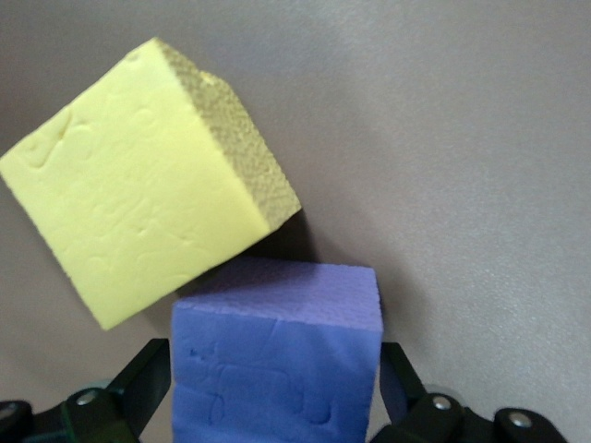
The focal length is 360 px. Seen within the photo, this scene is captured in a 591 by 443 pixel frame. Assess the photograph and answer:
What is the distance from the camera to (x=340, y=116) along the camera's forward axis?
14.3 centimetres

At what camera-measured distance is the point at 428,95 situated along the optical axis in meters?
0.14

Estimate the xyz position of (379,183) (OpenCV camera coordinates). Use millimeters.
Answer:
(33, -17, 144)

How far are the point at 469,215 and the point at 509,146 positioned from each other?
0.097 feet

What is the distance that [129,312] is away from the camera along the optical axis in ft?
0.34

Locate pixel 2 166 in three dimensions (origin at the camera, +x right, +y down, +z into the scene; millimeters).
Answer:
(-84, -17, 101)

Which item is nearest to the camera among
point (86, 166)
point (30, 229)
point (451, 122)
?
point (86, 166)

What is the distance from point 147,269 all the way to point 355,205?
84 mm

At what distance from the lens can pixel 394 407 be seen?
0.13 m

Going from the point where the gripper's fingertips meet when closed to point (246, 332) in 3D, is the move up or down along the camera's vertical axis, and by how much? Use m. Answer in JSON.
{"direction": "up", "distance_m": 0.031}

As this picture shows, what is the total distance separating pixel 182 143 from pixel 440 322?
123 mm

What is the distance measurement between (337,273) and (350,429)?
0.06 metres

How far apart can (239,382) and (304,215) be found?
71mm

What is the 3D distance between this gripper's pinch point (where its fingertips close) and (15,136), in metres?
0.16

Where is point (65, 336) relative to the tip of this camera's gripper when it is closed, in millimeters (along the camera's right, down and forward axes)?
(-108, -6, 16)

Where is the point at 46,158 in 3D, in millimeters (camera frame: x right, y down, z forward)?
(-70, -19, 99)

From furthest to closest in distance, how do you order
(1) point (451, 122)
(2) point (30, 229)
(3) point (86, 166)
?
(2) point (30, 229) > (1) point (451, 122) > (3) point (86, 166)

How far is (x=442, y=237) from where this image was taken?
14.4 cm

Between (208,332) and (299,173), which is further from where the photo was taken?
(299,173)

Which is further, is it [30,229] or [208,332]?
[30,229]

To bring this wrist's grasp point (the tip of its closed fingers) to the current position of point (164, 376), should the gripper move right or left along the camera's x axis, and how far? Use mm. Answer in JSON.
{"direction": "left", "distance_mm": 44}

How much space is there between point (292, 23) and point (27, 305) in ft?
0.61

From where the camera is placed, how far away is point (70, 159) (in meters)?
0.10

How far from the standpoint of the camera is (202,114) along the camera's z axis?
0.307 ft

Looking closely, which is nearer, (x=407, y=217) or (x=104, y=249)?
(x=104, y=249)

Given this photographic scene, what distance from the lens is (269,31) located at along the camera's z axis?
14.2cm

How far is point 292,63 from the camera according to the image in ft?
0.47
